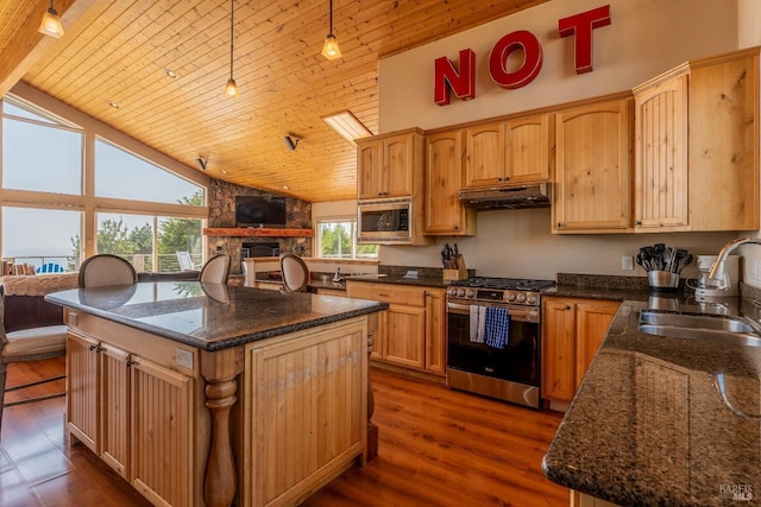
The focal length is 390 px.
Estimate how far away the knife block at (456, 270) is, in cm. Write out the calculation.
Edge pixels: (459, 254), (459, 280)
Physical span ≈ 24.6 cm
Apparent span = 280 - 254 = 26 px
Depth = focal length · physical span / apparent span = 390 · 24.6 / 26 = 369.0 cm
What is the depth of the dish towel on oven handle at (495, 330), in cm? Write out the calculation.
Edge pixels: (499, 307), (496, 349)
Physical span ≈ 33.2 cm
Apparent span = √((499 - 496)² + (349 - 307)²) = 42 px
Depth = focal length · physical span / apparent span = 390 · 33.2 / 42 = 308.3 cm
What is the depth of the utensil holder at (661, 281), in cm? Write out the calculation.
Edge pixels: (647, 280), (679, 281)
Physical span ≈ 23.3 cm
Apparent span = √((679 - 647)² + (281 - 280)²) = 32 px
Depth = focal length · physical span / apparent span = 390 · 23.3 / 32 = 284.0 cm
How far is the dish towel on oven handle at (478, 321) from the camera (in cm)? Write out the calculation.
Edge pixels: (478, 305), (476, 342)
Physical span ≈ 30.4 cm
Apparent span = √((478 - 476)² + (342 - 305)²) = 37 px
Depth = focal length · physical span / apparent span = 390 · 30.4 / 37 = 320.4 cm
